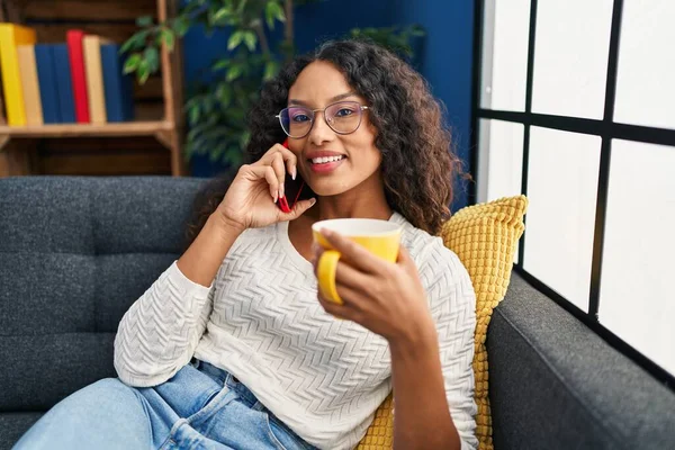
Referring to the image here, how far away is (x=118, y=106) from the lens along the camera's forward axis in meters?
2.32

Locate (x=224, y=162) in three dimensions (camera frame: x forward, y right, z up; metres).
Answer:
(2.55, -0.49, 0.27)

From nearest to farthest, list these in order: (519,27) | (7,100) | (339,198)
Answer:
1. (339,198)
2. (519,27)
3. (7,100)

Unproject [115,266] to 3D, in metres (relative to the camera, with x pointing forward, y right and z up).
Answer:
(1.45, -0.54, -0.10)

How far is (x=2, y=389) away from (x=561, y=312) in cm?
124

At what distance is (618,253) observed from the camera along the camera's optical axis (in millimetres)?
1075

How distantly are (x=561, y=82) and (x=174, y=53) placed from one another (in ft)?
5.31

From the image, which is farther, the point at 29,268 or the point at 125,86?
the point at 125,86

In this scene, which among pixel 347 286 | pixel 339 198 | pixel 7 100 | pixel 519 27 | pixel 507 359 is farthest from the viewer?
pixel 7 100

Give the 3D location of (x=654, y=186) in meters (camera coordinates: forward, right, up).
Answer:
(0.97, 0.52, 0.06)

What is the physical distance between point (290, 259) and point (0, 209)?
2.53ft

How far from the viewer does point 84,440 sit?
912 millimetres

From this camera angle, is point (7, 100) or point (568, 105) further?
point (7, 100)

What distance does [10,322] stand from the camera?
1.38 metres

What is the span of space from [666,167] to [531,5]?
0.73 metres

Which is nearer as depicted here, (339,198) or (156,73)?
(339,198)

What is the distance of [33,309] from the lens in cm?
139

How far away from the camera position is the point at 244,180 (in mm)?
1104

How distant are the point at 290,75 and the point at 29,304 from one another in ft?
2.66

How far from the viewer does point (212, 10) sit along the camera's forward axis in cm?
217

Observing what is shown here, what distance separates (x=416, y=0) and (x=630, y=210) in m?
1.57

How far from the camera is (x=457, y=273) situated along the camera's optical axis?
1057mm

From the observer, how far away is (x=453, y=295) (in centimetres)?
103
